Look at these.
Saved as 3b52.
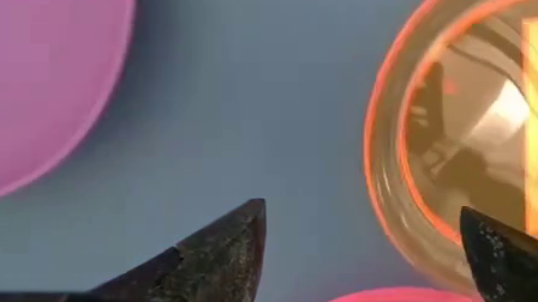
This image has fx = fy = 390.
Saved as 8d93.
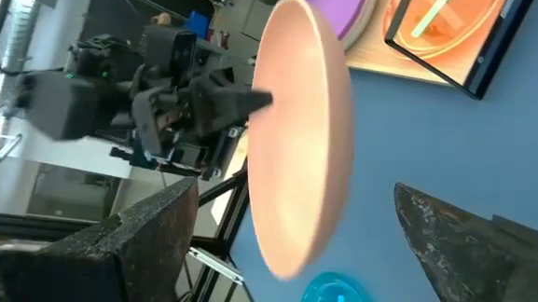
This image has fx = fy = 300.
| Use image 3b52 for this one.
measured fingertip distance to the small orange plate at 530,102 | 9.9 centimeters |
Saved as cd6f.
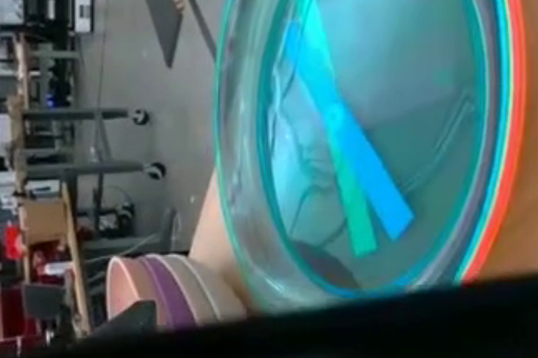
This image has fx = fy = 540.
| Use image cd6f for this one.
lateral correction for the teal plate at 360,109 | right |
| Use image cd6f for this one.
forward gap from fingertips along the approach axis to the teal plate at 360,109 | 8.3 centimeters |
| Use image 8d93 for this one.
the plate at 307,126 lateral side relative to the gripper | right |
